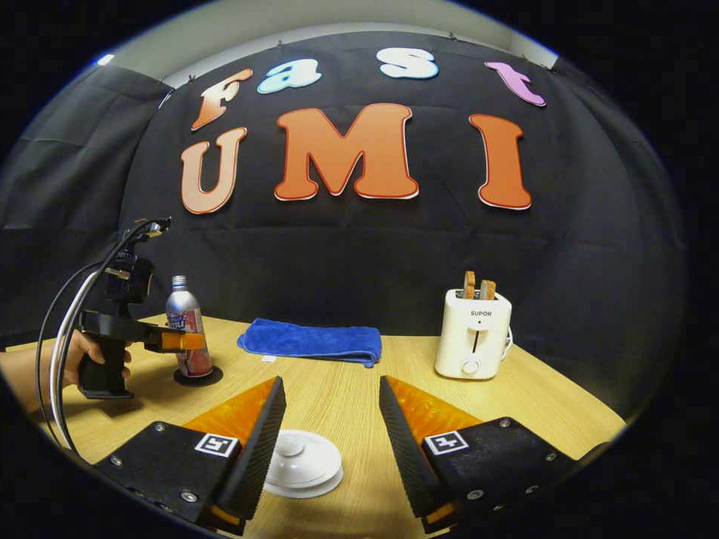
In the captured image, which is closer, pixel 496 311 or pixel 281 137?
pixel 496 311

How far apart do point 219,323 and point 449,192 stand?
772mm

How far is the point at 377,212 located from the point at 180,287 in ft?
1.486

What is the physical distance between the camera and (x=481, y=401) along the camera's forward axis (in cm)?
28.7

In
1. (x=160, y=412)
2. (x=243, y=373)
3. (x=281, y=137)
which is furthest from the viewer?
(x=281, y=137)

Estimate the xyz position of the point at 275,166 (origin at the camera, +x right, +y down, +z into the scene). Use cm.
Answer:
(-22.2, -32.5, 57.3)

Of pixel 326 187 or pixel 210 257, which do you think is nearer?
pixel 326 187

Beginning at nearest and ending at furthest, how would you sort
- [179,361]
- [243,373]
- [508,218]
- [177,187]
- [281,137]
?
[179,361] → [243,373] → [508,218] → [281,137] → [177,187]

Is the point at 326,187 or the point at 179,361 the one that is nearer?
the point at 179,361

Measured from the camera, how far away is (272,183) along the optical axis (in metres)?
0.583

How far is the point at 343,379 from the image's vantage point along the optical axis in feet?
1.271

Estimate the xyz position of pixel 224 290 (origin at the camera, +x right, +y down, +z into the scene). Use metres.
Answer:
(-0.423, 0.075, 0.664)

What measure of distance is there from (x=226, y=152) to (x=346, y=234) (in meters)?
0.502

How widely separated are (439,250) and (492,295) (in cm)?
19.1

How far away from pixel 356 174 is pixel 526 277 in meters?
0.519

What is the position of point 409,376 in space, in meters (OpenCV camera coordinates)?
(0.099, 0.224, 0.402)

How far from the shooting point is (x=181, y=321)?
279 mm

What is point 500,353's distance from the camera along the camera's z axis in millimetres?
340

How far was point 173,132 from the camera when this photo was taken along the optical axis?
0.621 meters

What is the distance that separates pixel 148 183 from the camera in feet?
2.212

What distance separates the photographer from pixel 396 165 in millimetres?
524

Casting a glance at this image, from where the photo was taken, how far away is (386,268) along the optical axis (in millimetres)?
579

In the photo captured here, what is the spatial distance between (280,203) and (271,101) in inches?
16.57
